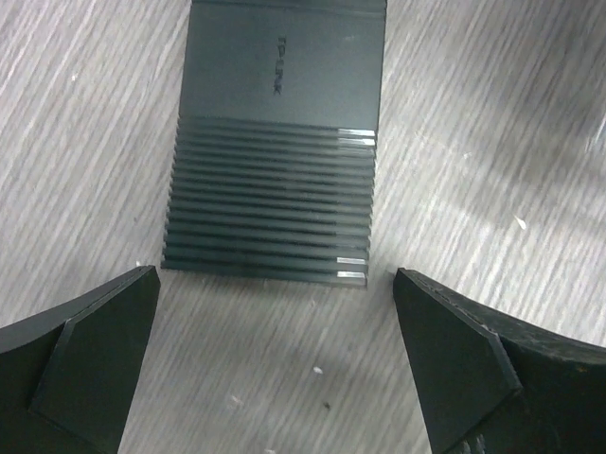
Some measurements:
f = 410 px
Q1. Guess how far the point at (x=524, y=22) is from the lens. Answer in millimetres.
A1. 165 millimetres

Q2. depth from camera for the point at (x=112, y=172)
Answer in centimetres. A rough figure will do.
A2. 15 centimetres

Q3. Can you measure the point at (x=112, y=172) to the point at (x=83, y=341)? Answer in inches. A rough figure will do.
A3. 3 inches

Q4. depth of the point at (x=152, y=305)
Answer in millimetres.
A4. 143 millimetres

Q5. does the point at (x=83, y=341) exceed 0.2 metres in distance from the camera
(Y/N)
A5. N

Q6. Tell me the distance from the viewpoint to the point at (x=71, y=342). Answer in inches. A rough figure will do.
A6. 3 inches

